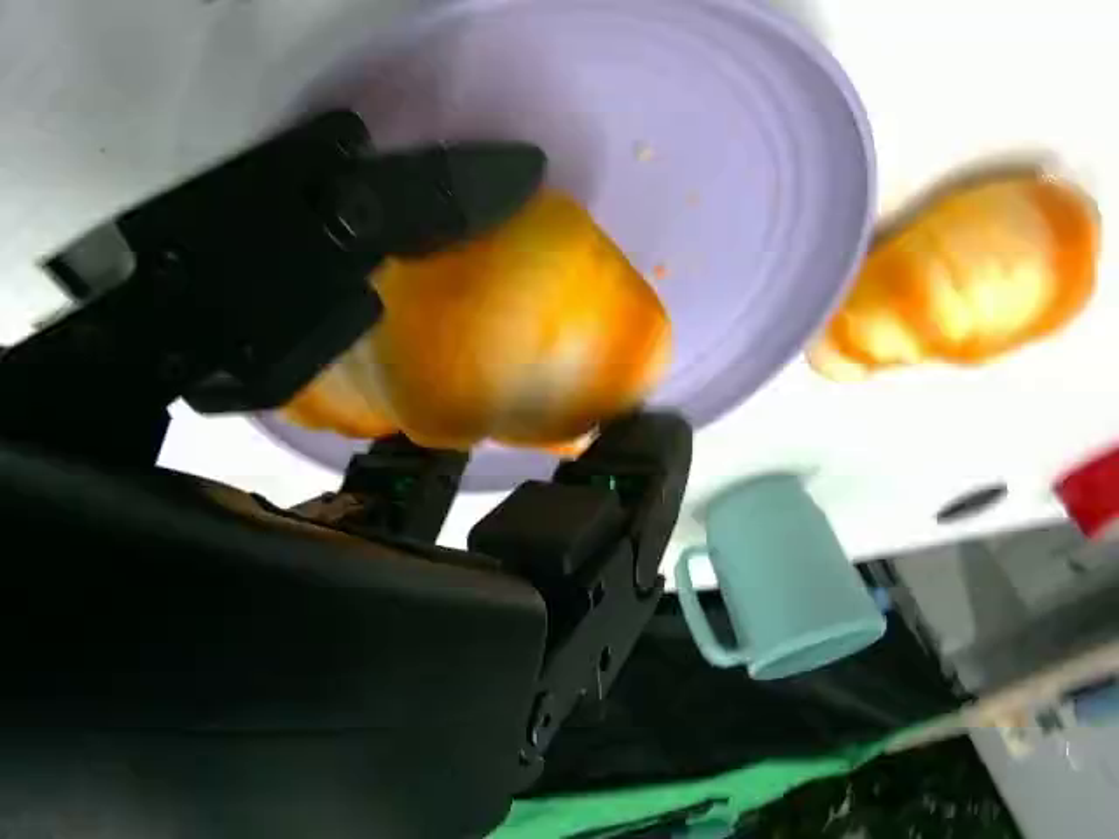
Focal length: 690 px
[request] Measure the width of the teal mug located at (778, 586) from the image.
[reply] 9.6 cm.
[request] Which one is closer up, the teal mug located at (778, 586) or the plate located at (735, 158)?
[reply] The plate.
